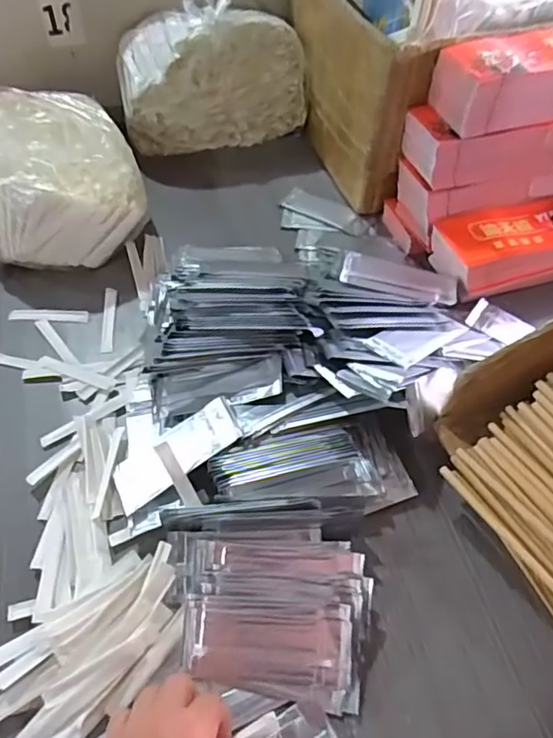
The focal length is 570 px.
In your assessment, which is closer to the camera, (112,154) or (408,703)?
(408,703)

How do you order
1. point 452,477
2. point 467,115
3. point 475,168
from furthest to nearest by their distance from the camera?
point 475,168
point 467,115
point 452,477

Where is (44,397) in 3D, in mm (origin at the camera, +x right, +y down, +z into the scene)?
(-238, 29, 572)

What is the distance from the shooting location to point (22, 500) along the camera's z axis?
1.669 ft

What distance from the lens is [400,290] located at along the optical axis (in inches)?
24.50

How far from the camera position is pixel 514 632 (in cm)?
45.8

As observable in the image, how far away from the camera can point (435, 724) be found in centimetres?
41.8

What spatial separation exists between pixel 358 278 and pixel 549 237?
22.7 cm

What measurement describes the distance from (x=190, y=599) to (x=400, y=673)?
0.17 metres

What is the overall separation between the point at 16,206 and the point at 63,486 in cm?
30.9

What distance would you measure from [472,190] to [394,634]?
485mm

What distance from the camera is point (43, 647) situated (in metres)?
0.41

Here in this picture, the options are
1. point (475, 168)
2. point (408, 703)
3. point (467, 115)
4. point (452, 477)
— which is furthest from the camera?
point (475, 168)

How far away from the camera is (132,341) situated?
612 millimetres

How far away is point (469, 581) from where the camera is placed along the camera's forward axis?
1.574 ft

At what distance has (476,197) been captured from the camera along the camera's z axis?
67.3 cm

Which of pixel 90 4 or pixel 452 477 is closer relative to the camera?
pixel 452 477

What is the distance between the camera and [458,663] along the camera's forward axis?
443mm

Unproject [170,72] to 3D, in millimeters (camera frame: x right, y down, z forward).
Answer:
(-137, -382, 728)

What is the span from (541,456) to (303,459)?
7.92 inches

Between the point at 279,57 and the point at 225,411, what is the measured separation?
532mm

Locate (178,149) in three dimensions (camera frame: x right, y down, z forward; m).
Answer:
(-0.142, -0.317, 0.818)
